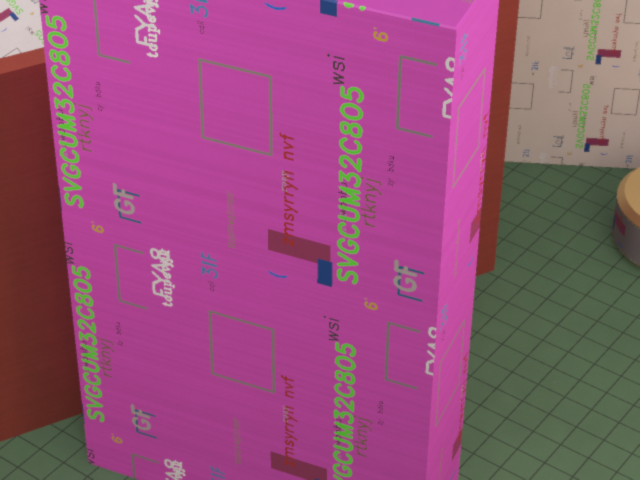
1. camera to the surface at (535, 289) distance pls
982mm
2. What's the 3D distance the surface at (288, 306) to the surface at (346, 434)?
74mm
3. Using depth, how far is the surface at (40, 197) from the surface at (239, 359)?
126mm
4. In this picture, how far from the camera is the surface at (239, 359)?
774mm
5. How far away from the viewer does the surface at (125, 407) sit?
828mm
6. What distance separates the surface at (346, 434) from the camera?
774mm
